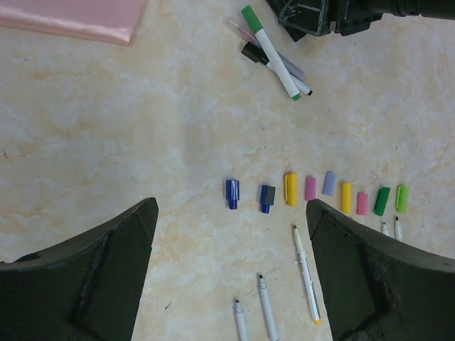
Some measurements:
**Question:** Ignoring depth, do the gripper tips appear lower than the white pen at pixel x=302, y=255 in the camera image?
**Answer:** no

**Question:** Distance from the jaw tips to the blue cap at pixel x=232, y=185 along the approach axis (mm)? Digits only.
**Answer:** 109

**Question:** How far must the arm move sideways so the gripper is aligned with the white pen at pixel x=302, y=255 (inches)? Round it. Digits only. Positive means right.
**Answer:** +3

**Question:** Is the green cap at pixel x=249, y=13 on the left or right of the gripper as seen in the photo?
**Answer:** right

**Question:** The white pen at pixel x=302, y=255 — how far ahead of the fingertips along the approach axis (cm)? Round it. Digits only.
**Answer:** 6

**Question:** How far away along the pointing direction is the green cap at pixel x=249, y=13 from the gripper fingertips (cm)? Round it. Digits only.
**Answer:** 26

